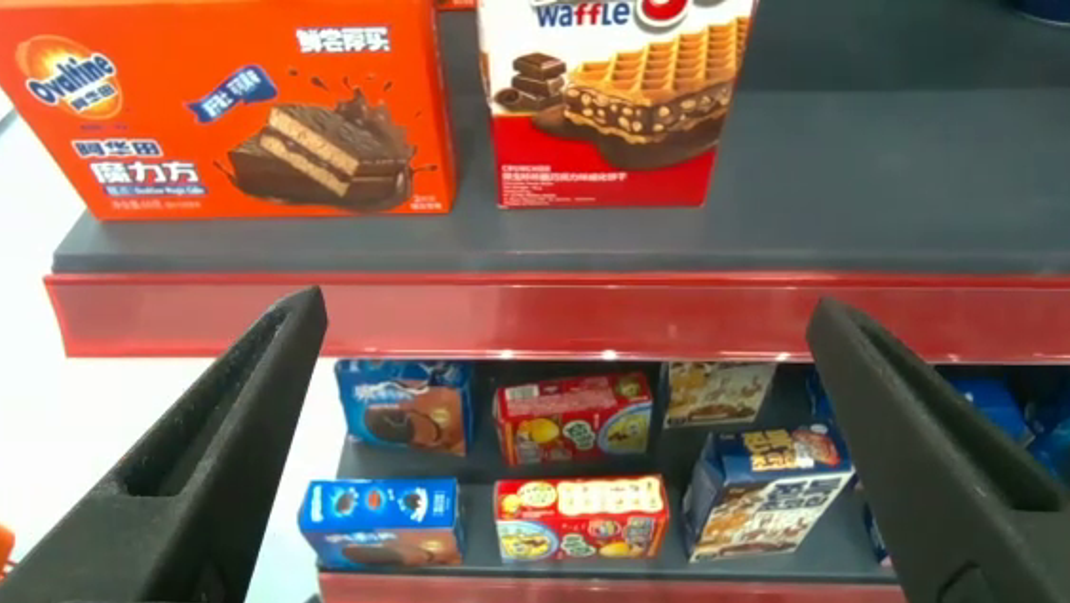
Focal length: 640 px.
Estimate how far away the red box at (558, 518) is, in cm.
52.4
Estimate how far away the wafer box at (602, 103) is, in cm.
24.7
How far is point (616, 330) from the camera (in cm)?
27.4
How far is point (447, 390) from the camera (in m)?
0.597
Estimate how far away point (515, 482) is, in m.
0.546
